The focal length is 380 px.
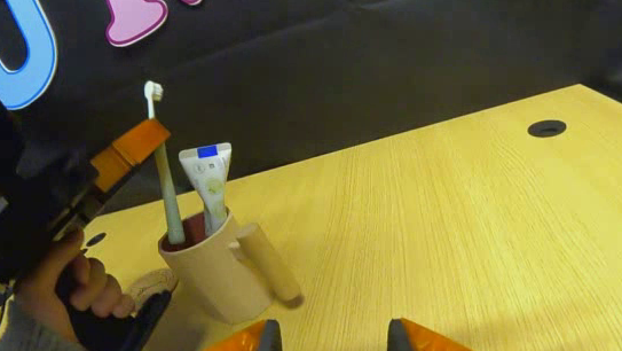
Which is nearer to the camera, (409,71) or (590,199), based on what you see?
(590,199)

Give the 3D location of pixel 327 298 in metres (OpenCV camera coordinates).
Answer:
(0.013, 0.118, 0.295)

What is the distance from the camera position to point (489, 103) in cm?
53.5

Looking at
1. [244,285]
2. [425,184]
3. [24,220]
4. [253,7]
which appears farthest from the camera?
[253,7]

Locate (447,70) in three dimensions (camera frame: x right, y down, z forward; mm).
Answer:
(206, -179, 509)

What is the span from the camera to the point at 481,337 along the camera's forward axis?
7.72 inches

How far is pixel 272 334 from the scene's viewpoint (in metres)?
0.14

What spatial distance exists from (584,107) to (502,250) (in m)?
0.33

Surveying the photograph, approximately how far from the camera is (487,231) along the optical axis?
290 mm

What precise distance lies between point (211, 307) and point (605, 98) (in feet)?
1.96

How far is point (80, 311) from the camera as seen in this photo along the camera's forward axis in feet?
0.65

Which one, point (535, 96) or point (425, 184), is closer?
point (425, 184)

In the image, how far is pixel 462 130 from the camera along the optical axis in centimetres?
50.6

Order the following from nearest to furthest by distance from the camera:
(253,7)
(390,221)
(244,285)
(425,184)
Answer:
(244,285) < (390,221) < (425,184) < (253,7)

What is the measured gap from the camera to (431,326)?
0.735 ft

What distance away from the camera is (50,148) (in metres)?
0.63

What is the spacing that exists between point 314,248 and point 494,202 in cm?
18.9

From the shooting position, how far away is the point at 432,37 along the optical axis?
0.48 metres

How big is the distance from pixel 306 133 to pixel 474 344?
46.5cm

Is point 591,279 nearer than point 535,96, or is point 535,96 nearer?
point 591,279

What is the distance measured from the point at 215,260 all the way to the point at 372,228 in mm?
164

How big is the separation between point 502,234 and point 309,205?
25.1 cm

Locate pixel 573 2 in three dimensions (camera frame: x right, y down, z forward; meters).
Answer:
(0.410, -0.303, 0.405)
